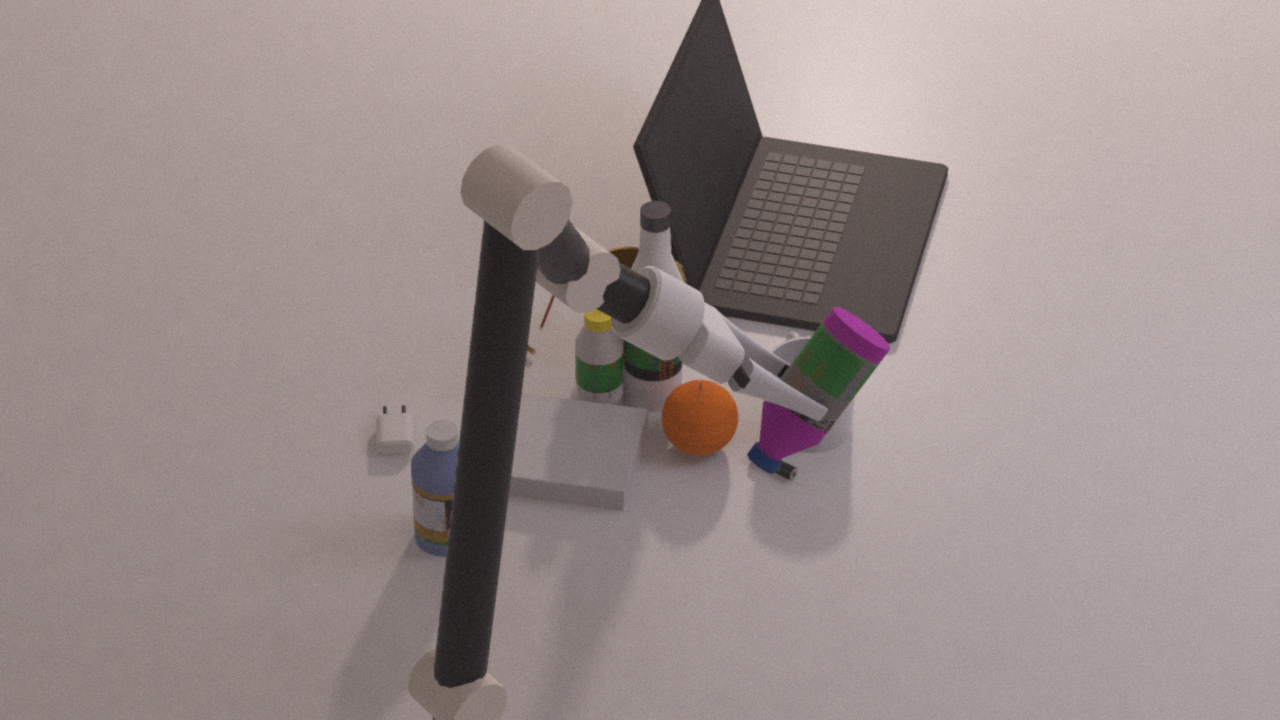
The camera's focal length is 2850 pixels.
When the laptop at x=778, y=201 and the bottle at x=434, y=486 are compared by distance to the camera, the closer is the bottle.
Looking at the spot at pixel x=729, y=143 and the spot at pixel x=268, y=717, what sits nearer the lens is the spot at pixel x=268, y=717.
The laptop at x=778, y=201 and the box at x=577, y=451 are 1.6 ft apart.
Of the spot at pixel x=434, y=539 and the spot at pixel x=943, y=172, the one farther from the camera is the spot at pixel x=943, y=172.
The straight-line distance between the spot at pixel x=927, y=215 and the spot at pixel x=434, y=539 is 2.5 ft.
